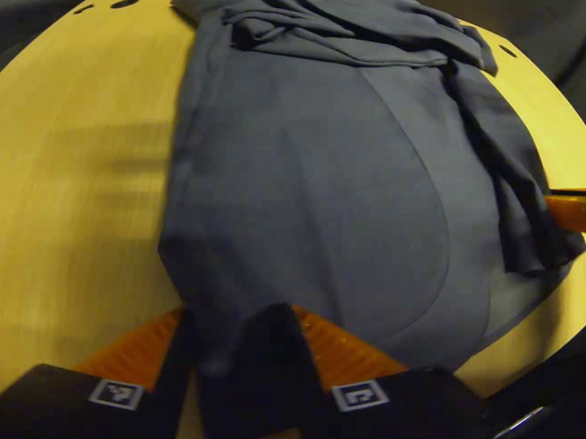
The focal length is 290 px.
The distance between the camera and the yellow wooden table near column 44, row 204 comes out to 13 centimeters.
Between the spot at column 44, row 147 and the spot at column 180, row 297, the one that lies farther from the camera is the spot at column 44, row 147.
Between the spot at column 112, row 355 and the spot at column 239, row 272, the object deeper in the scene is the spot at column 239, row 272.
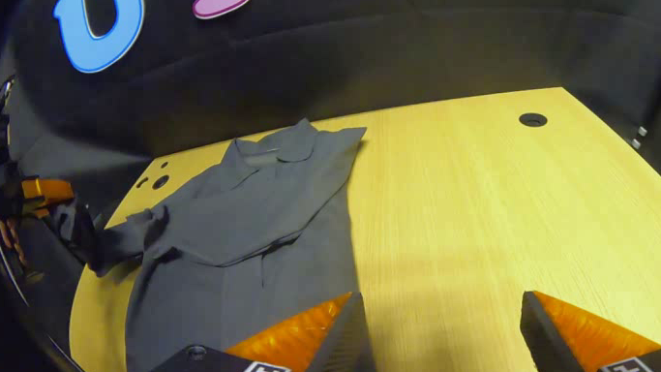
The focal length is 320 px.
The distance between the camera and the shirt near column 244, row 218 comes out to 46 centimeters.
Between the spot at column 268, row 117 and the spot at column 277, row 16, the one that lies farther from the camera is the spot at column 268, row 117.
Between the spot at column 542, row 81 and the spot at column 368, row 363, the object deeper in the scene is the spot at column 542, row 81.
